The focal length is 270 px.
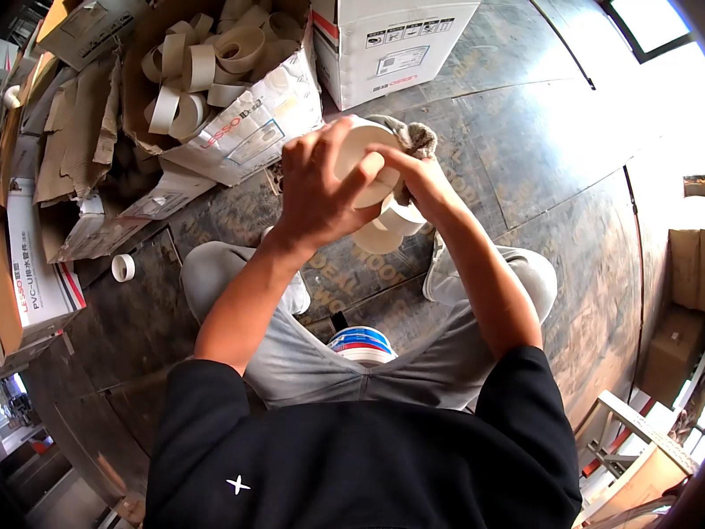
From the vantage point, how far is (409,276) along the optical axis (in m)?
0.824

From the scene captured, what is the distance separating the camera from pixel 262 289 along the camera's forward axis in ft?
1.015

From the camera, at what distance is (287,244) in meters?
0.309

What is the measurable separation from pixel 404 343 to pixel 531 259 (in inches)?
22.61

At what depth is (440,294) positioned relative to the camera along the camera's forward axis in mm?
681

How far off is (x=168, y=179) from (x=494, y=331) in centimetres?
72.9

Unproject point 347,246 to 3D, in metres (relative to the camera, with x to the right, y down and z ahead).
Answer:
(-0.015, -0.054, 0.809)

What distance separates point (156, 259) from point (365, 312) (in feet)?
2.558

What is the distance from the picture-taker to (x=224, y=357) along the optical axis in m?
0.309

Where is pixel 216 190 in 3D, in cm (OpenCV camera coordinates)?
(-44.3, -24.0, 77.6)

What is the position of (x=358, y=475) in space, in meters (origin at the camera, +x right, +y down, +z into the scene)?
(0.008, 0.193, 0.192)

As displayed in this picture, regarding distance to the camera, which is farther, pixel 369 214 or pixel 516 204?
pixel 516 204

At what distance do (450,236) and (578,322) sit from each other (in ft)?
3.394

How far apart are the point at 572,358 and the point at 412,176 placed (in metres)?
1.194

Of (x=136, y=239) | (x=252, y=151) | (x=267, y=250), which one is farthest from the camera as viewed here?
(x=136, y=239)

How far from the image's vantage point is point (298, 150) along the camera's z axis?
0.831 feet

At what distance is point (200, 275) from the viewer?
1.123ft

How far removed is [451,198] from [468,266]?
0.089m

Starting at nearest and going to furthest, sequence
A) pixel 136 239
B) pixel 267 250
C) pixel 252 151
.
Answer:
1. pixel 267 250
2. pixel 252 151
3. pixel 136 239

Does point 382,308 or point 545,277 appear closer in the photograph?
point 545,277

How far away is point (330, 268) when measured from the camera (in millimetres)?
824

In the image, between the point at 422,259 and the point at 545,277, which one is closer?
the point at 545,277

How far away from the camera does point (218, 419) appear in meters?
0.236
